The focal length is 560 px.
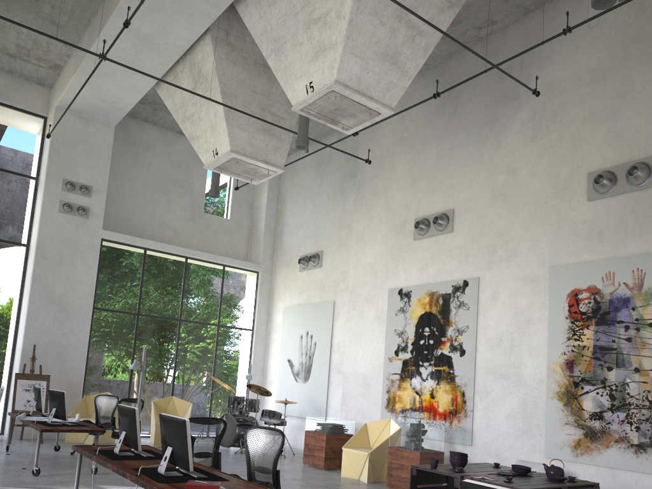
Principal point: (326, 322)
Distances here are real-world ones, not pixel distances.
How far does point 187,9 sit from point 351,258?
607 cm

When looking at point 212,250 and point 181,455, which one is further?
point 212,250

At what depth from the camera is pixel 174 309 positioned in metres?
32.5

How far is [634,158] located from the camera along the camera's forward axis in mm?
8198

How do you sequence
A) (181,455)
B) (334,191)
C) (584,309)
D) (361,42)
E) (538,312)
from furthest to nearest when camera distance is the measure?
1. (334,191)
2. (538,312)
3. (584,309)
4. (361,42)
5. (181,455)

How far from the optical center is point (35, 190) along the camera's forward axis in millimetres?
13691

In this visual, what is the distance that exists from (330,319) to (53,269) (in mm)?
6724

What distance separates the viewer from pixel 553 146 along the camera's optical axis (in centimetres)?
929

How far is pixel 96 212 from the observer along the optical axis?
13787 millimetres

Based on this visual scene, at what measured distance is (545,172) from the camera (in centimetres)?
935

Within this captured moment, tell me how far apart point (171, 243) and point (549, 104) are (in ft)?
34.1

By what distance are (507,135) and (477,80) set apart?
1.52 metres

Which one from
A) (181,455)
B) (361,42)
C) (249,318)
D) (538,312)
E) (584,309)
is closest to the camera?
(181,455)

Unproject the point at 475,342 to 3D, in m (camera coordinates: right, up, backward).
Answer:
(2.68, -0.36, -10.01)

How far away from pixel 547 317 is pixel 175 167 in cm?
1136

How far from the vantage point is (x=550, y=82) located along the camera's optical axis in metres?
9.50

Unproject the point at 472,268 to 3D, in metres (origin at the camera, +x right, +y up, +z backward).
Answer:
(2.70, 0.99, -10.30)

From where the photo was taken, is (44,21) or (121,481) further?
(44,21)

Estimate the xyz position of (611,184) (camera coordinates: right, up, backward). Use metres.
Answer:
(4.25, 2.05, -8.32)

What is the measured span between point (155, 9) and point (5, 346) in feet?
65.1

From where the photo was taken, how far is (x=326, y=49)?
796cm

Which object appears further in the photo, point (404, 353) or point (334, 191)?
point (334, 191)

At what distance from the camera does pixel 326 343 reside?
14.2m
